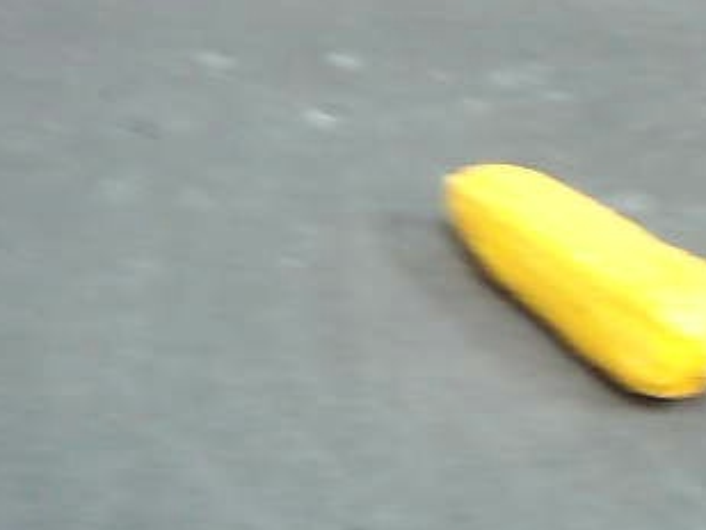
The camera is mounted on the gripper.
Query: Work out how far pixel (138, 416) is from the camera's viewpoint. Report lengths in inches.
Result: 12.0 inches
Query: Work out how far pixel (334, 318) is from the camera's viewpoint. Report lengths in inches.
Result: 13.7 inches
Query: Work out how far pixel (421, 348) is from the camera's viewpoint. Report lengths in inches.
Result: 13.2 inches
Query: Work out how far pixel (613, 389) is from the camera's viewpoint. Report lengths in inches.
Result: 12.5 inches
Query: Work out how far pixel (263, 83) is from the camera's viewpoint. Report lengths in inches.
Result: 20.1 inches
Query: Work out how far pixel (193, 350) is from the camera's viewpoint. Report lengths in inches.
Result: 13.1 inches
